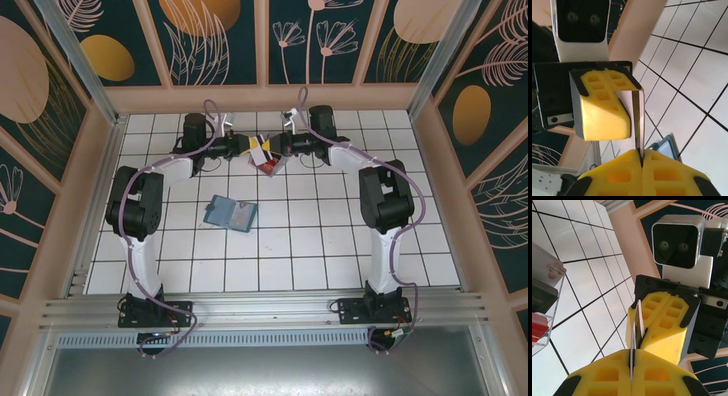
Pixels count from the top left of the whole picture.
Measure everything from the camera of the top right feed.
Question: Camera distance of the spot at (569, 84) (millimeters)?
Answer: 155 millimeters or so.

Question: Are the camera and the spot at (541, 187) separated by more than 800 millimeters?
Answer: no

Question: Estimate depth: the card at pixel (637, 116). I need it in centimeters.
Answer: Close to 9.0 centimeters.

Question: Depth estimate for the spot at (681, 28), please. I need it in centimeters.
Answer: About 41.4 centimeters from the camera.

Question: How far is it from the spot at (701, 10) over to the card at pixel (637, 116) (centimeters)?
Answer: My estimate is 37.8 centimeters.

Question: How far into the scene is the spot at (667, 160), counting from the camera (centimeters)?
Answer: That's 7.4 centimeters.

